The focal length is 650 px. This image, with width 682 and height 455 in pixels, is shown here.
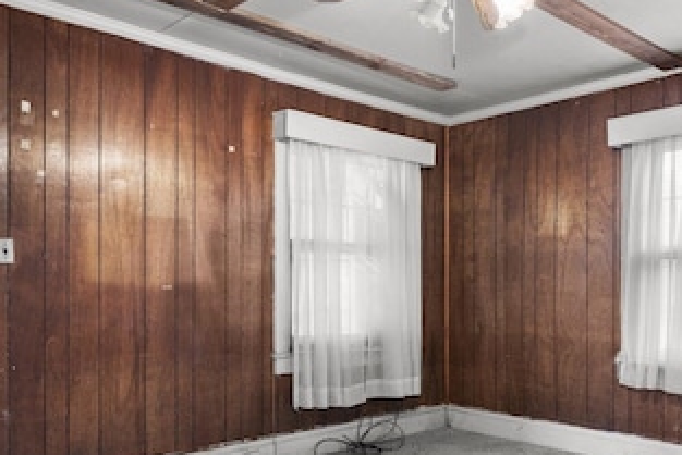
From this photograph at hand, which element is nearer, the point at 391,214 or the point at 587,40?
the point at 587,40

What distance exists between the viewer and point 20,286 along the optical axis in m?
3.14

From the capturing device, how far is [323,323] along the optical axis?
415cm

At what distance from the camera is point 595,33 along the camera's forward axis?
11.3 feet

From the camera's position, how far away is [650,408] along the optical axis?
378 cm

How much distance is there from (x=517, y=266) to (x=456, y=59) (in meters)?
1.53

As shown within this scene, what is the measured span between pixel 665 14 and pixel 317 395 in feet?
9.41

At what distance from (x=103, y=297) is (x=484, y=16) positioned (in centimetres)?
226

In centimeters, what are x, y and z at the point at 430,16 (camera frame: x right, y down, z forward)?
(32, -72, 233)

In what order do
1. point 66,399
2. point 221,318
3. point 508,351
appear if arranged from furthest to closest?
point 508,351 > point 221,318 > point 66,399

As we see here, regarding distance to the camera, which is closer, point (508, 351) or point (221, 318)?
point (221, 318)

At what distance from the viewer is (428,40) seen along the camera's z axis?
12.2ft

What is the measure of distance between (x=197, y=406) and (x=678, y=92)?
133 inches

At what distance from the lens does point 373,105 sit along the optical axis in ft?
15.7

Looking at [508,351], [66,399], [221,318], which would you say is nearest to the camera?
[66,399]

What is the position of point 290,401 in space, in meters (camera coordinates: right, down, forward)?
(-0.31, 1.12, 4.08)

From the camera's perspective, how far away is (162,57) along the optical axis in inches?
147

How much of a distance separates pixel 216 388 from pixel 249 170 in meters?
1.31

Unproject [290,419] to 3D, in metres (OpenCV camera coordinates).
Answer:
(-0.31, 1.24, 4.07)

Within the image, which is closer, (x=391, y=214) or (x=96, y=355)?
(x=96, y=355)

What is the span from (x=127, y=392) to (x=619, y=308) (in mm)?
2966

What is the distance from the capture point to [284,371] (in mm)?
4049

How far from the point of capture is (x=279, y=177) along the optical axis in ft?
13.6
